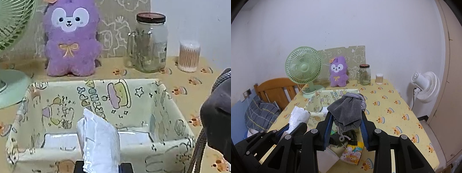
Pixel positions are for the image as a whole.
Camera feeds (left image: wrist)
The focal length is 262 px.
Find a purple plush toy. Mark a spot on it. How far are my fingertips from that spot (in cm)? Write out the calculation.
Where the fingertips would meet: pixel (99, 169), depth ~ 13.1 cm
Purple plush toy: pixel (72, 34), depth ~ 59.2 cm
Ahead = object depth - fingertip depth = 59.2 - 13.1 = 46.1 cm
Right of the fingertips ~ -6.4 cm
Down from the fingertips ~ -19.0 cm
Straight-line distance = sqrt(ahead**2 + right**2 + down**2) = sqrt(46.1**2 + (-6.4)**2 + (-19.0)**2) = 50.3 cm
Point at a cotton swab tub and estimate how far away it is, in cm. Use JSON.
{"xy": [190, 55], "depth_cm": 63.1}
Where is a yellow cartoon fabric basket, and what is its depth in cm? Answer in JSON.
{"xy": [165, 157], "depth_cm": 25.6}
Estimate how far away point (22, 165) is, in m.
0.242
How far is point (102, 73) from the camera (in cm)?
64.5
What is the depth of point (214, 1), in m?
0.685
